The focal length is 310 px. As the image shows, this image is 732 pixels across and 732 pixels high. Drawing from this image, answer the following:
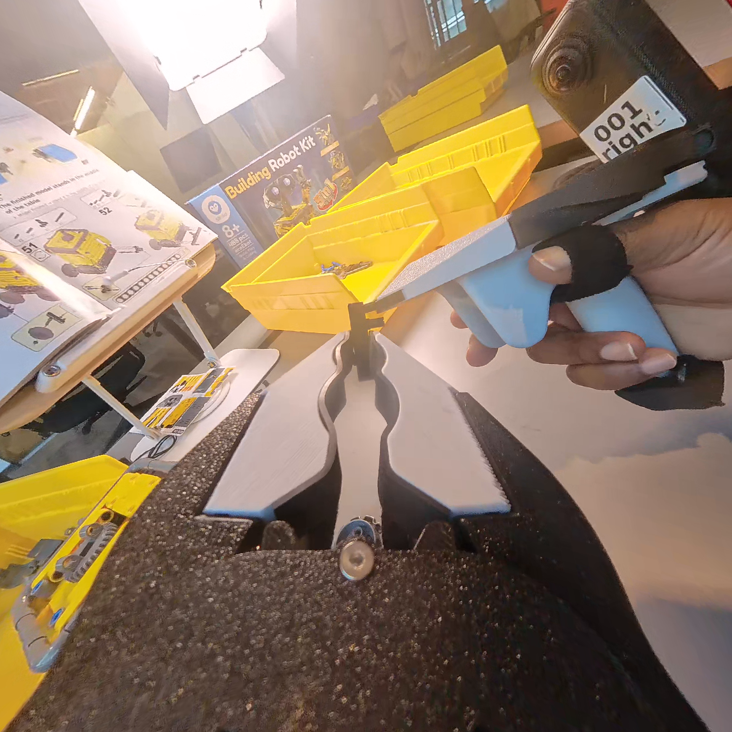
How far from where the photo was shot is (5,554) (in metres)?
0.361

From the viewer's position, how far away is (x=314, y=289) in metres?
0.364

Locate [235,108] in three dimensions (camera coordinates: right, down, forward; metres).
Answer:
(-0.243, -0.478, 0.571)

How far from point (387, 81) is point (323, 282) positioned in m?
1.005

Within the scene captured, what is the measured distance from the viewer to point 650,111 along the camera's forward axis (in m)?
0.147

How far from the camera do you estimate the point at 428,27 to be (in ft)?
7.153

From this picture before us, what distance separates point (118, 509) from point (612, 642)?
9.24 inches

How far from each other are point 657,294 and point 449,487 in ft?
0.523

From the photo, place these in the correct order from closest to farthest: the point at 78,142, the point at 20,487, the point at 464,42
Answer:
1. the point at 20,487
2. the point at 78,142
3. the point at 464,42

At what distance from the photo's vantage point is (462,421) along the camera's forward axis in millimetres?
86

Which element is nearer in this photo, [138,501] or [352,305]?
[352,305]

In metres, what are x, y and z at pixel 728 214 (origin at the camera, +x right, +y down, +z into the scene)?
(0.142, -0.059, 0.120)

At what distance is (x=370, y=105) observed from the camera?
79.5cm

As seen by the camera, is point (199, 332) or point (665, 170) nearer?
point (665, 170)

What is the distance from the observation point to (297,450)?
0.077 meters

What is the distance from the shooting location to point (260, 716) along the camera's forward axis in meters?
0.037

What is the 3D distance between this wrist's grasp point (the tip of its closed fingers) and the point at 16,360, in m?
0.321

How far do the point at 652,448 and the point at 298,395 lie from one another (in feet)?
0.689

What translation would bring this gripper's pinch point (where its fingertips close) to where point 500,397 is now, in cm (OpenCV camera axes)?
(10.9, 4.0, 9.6)

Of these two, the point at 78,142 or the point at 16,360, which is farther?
the point at 78,142

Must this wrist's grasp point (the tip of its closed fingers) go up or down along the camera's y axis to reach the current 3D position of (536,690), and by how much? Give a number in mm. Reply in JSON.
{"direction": "down", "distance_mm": 56}

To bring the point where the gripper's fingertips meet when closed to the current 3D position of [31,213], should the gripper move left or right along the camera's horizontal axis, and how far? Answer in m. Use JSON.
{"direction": "left", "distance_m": 0.354}

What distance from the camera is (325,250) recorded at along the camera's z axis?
604 millimetres

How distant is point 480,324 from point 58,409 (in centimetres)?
227.2

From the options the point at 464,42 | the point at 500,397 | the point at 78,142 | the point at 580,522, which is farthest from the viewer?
the point at 464,42

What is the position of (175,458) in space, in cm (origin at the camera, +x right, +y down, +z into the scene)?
(-24.0, 11.7, 38.7)
